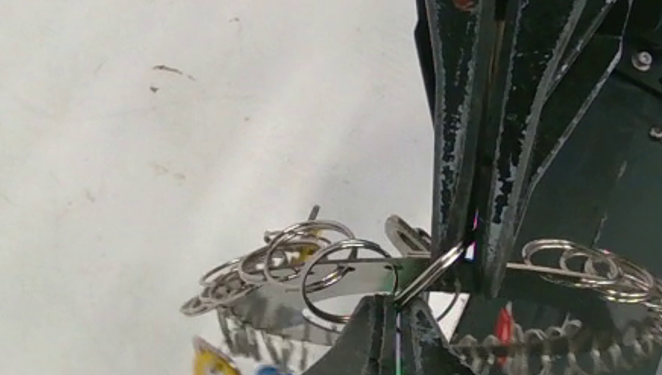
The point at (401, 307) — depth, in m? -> Roughly 0.13 metres.
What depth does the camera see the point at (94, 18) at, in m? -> Roughly 0.44 metres.
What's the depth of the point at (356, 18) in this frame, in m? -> Roughly 0.45 metres.
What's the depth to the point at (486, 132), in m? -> Roughly 0.12 metres.
